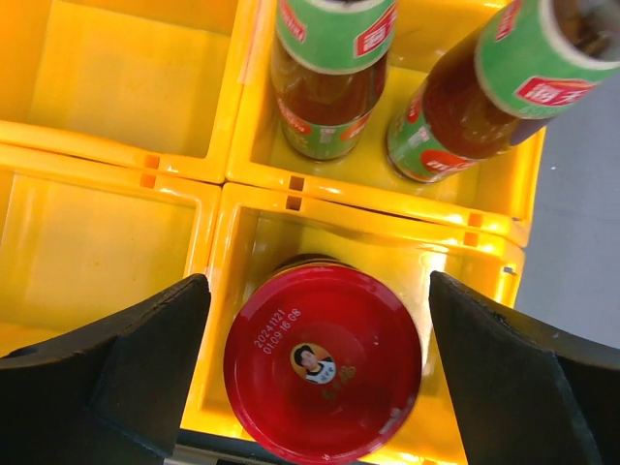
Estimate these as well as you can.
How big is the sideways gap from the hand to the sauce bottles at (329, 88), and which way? right: 0.4 cm
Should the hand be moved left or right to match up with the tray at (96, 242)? left
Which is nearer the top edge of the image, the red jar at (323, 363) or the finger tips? the finger tips
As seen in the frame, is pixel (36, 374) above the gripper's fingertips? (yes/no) no
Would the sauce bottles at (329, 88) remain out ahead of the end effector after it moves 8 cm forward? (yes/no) no
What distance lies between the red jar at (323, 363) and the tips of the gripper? 3.6 cm
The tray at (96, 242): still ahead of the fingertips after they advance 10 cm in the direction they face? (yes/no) no
